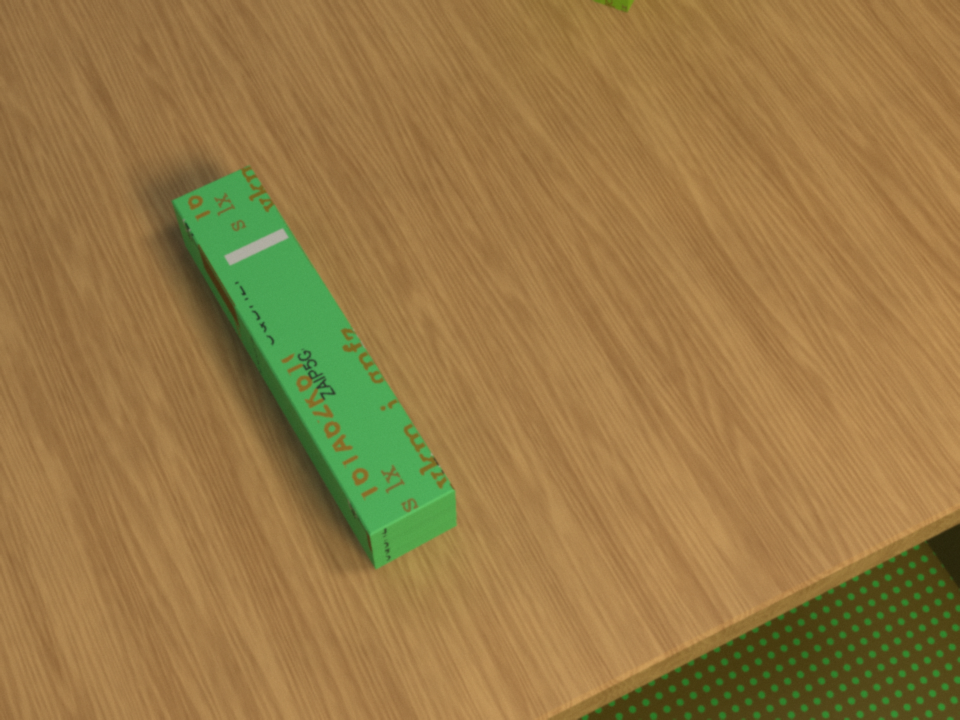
As the crow flies, pixel [137, 182] to the box near [316, 368] is 6.7 in.
The picture puts pixel [137, 182] at a depth of 29.8 in.
The vector from pixel [196, 194] to pixel [437, 523] has a length of 7.7 in.
